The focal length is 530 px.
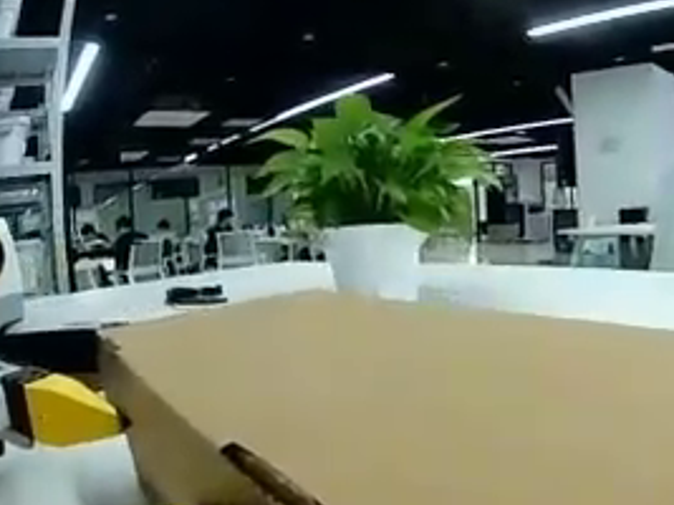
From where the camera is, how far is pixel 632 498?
0.229 feet

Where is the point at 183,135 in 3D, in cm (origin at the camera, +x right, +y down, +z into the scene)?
(-184.8, -137.1, 598.6)

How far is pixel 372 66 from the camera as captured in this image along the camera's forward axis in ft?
16.471

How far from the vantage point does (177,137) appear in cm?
598.8

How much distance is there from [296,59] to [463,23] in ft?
5.345

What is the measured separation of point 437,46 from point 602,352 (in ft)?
15.859

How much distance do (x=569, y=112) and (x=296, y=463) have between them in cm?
542.1

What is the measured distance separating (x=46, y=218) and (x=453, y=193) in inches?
78.57

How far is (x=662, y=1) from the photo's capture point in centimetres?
302.5

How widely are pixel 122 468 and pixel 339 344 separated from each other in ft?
0.713

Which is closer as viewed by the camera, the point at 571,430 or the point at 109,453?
the point at 571,430

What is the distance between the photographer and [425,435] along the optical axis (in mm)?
106

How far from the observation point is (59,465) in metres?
0.308

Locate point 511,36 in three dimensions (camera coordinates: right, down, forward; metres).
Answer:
(1.435, -1.911, 4.180)

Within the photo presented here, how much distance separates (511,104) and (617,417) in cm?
555.8

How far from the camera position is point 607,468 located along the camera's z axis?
0.080 metres

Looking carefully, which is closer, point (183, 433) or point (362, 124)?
point (183, 433)

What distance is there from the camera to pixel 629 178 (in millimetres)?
4405

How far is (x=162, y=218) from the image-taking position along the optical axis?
236.93 inches

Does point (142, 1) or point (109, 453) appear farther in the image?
point (142, 1)

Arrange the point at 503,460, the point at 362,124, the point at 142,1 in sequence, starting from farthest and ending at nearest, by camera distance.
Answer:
the point at 142,1
the point at 362,124
the point at 503,460

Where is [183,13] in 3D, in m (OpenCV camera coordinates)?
(-1.305, -1.885, 3.833)

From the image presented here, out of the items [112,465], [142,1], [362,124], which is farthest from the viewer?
[142,1]
